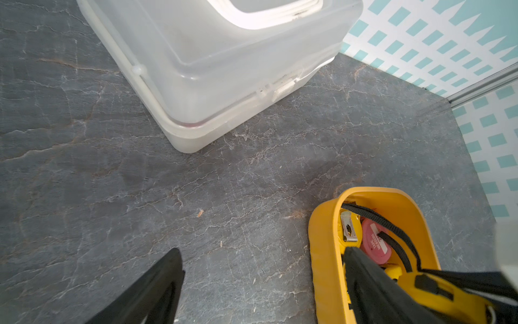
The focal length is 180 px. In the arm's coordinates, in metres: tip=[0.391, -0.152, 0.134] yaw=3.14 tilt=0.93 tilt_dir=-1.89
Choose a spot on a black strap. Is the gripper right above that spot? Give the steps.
Black strap: pixel (362, 211)
Spot straight below the gripper: (219, 248)
Offset right in the image ~ 0.184 m
Offset up in the image ~ 0.040 m
Image right, in the arm's axes = (cos(yaw), sin(yaw)) = (cos(3.14), sin(3.14)) = (-1.000, 0.002)
Image up, in the arm's axes = (-sin(yaw), cos(yaw)) = (-0.002, -1.000)
Move = offset right * image right + offset up * image up = 0.184 * (-1.000, 0.002) + 0.040 * (-0.002, -1.000) = (-0.184, -0.040) m
Target = tip + move = (0.391, -0.152) + (-0.184, -0.040) = (0.207, -0.192) m
Length of the move = sqrt((-0.184)**2 + (-0.040)**2) = 0.188 m
Lined up (within 0.02 m)? 0.188 >= 0.02, so no
